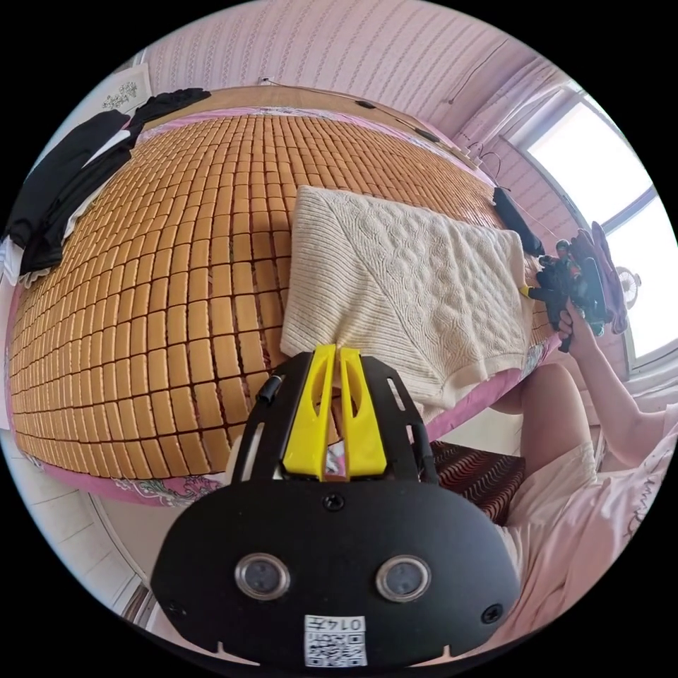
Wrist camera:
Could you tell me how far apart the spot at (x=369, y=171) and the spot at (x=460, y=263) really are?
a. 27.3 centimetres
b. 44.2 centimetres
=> a.
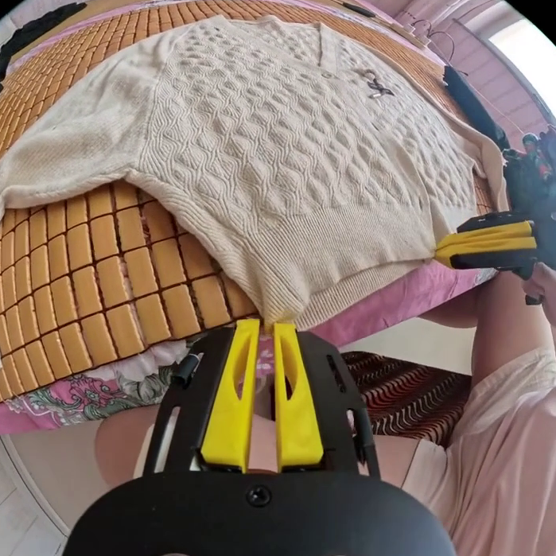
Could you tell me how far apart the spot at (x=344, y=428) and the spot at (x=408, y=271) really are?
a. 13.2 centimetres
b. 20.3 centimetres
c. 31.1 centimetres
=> b.
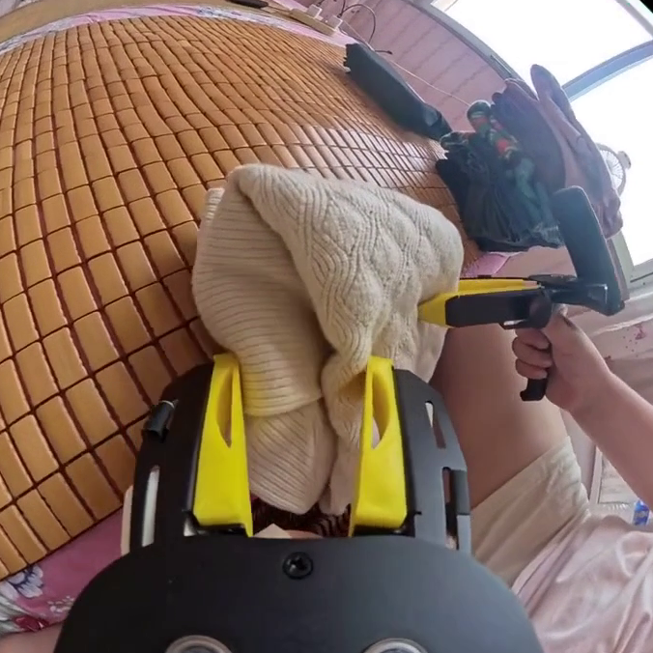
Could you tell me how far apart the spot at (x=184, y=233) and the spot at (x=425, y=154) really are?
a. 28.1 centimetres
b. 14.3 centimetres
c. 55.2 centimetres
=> c.
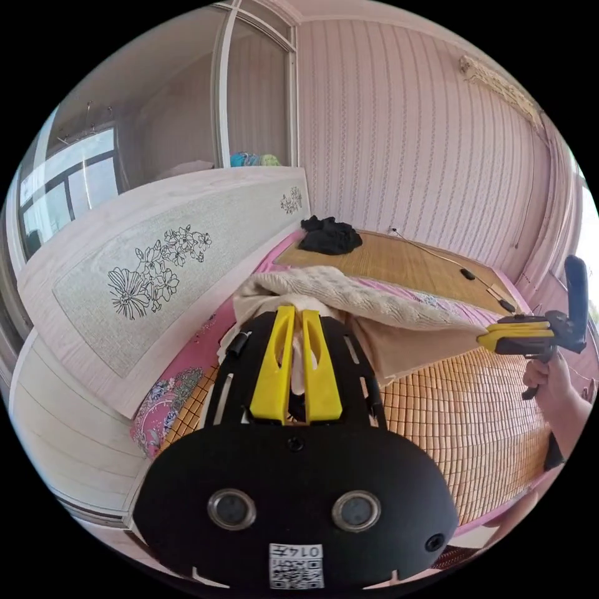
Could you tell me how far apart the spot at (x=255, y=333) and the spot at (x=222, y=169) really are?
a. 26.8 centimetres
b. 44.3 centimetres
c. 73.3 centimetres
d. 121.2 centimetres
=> c.
